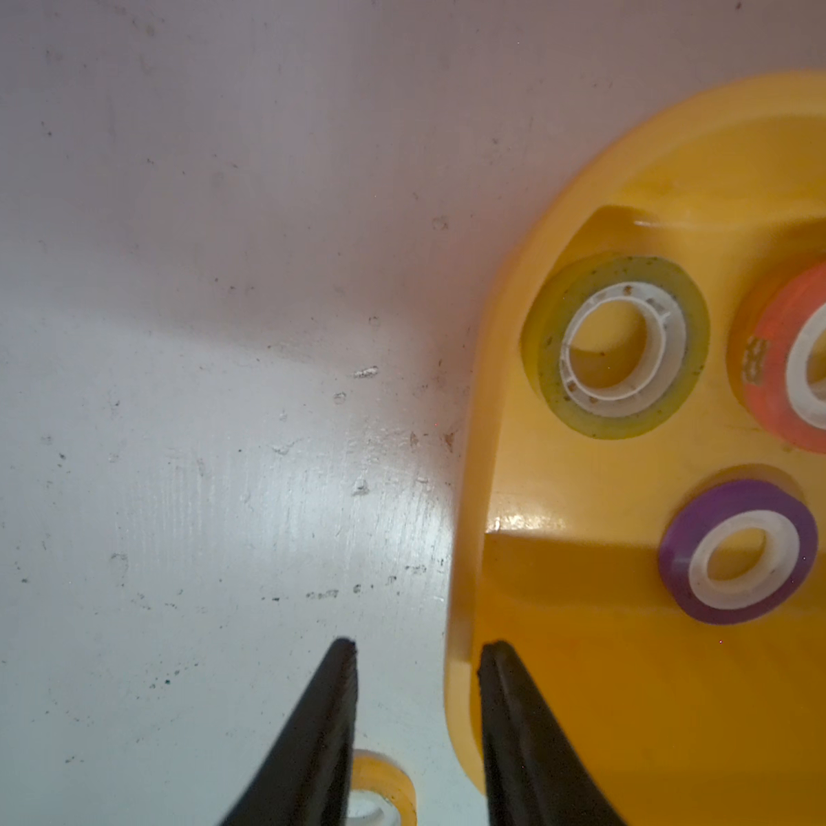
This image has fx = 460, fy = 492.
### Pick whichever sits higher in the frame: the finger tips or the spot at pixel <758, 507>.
the spot at pixel <758, 507>

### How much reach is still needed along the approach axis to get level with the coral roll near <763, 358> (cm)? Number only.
6.4

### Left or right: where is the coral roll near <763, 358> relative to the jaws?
right

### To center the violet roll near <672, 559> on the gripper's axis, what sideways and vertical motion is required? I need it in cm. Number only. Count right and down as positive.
[9.2, 3.2]

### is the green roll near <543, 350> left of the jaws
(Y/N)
N

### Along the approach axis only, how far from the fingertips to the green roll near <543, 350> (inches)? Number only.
2.4

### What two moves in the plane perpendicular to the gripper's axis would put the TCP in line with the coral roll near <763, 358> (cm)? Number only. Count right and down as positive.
[10.1, -3.9]

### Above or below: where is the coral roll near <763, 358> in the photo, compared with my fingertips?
above

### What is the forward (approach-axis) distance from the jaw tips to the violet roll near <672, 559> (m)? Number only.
0.063

